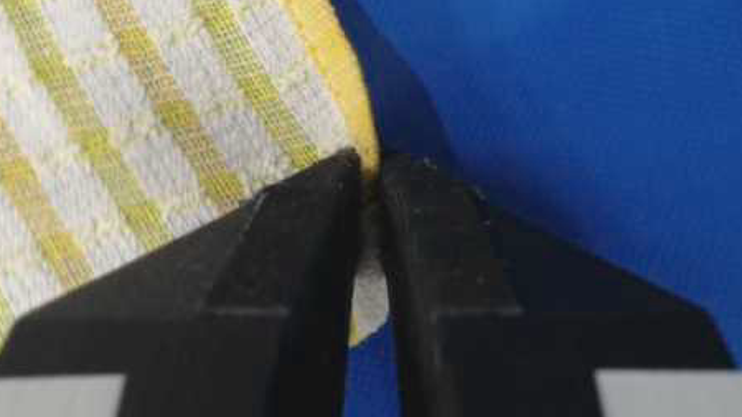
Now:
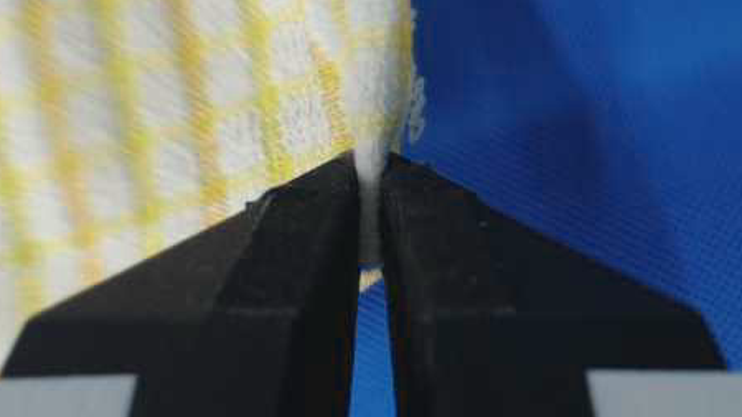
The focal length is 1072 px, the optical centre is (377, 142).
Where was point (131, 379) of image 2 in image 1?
on the gripper
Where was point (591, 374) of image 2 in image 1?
on the gripper
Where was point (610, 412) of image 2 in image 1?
on the gripper
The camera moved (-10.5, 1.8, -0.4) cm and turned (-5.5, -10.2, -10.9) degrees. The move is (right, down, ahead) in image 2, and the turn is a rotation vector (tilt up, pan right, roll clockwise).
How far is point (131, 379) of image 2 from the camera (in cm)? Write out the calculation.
Match in image 1: it moves with the camera, so can't triangulate
Depth ≈ 7.8 cm
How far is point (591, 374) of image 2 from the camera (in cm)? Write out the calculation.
Match in image 1: it moves with the camera, so can't triangulate
Depth ≈ 7.9 cm
